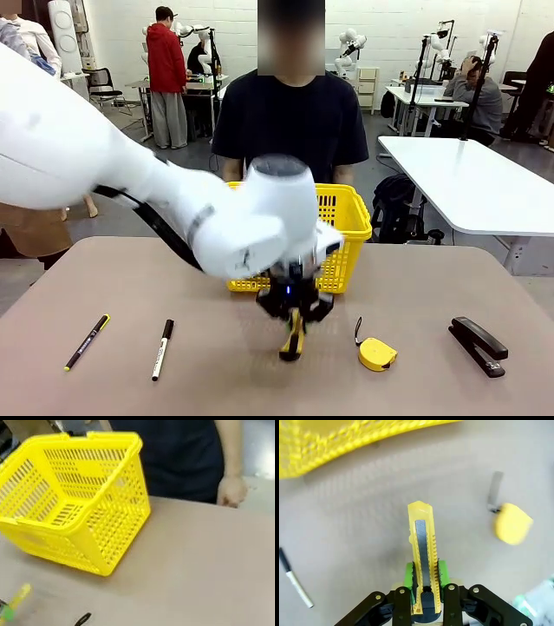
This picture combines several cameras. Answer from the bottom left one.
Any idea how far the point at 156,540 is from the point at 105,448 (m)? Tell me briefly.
The point at 156,540 and the point at 105,448 sit about 0.217 m from each other.
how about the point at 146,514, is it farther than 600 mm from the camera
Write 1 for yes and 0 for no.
1
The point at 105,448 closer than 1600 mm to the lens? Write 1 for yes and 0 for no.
1
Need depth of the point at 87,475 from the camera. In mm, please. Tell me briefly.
The distance from the camera to the point at 87,475 is 869 mm.
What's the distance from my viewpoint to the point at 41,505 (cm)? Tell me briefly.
The point at 41,505 sits 92.7 cm from the camera.
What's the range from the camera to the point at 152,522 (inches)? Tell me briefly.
Along the camera's viewing axis, the point at 152,522 is 32.1 in out.
